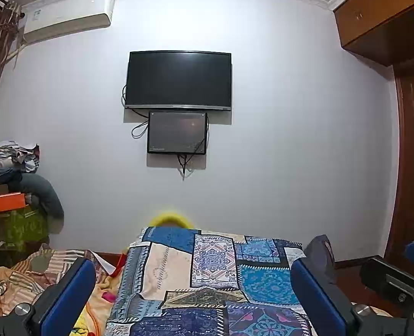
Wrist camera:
How much distance separates the camera from the wall television at (179, 79)? (in m) A rough figure will do. Answer in JSON.
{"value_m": 1.5}
Say which is nearer to the lens: the cluttered stand at (9, 214) or the blue patchwork cloth at (265, 280). Answer in JSON.
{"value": "blue patchwork cloth"}
What depth would a depth sensor at the camera report for point (304, 102)? (in m) A rough figure will do. Answer in JSON.
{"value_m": 1.7}
Find the distance between point (203, 72) and the camera. (in m) A rough figure will do. Answer in JSON.
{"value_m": 1.5}
How much distance separates the camera from point (375, 231)? (in m) A rough figure will do. Answer in JSON.
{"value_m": 1.8}
Depth reading at point (218, 21)? (in m) A rough figure will do. Answer in JSON.
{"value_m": 1.6}
